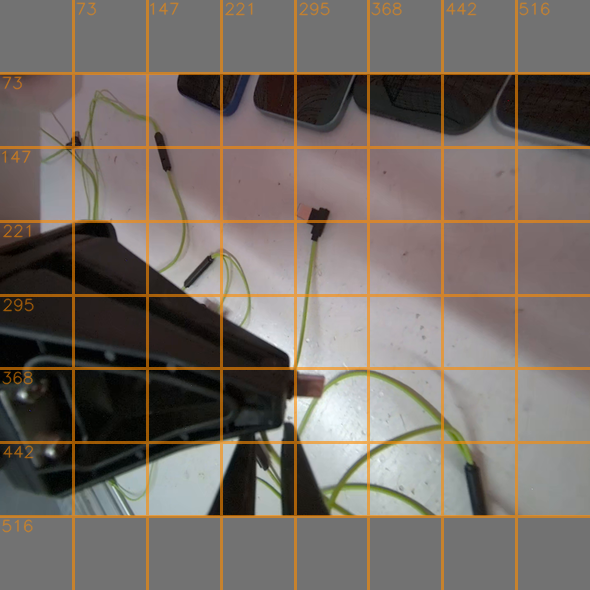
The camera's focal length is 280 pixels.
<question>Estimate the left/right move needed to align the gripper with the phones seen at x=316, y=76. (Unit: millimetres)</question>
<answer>28 millimetres to the right.</answer>
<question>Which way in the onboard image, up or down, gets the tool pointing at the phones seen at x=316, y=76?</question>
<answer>Up.</answer>
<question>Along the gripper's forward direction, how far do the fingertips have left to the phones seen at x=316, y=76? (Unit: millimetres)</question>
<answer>Around 155 millimetres.</answer>
